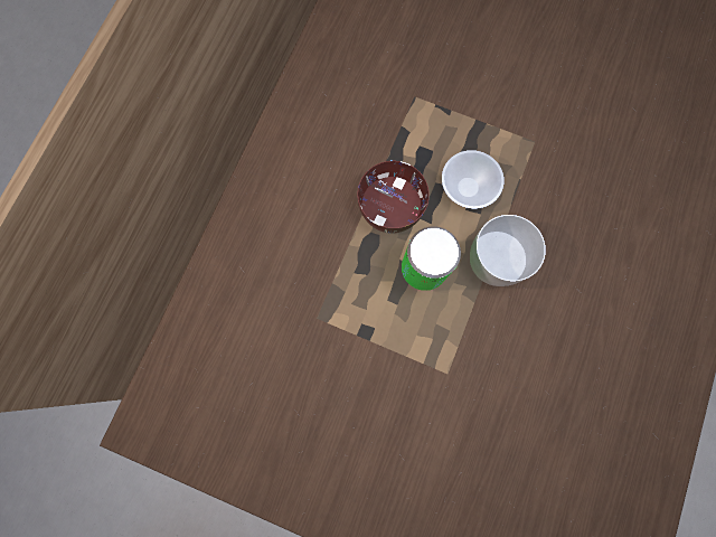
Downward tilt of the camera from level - 78 deg
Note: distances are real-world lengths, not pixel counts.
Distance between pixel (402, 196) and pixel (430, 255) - 6.6in
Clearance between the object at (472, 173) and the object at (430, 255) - 2.8in
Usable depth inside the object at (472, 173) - 1.4in
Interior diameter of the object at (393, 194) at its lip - 4.3in
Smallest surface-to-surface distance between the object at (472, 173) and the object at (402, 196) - 1.0in
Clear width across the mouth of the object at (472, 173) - 3.6in
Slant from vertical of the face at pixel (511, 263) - 90 deg
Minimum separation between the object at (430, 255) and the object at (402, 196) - 1.0in
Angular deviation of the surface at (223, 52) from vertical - 0 deg
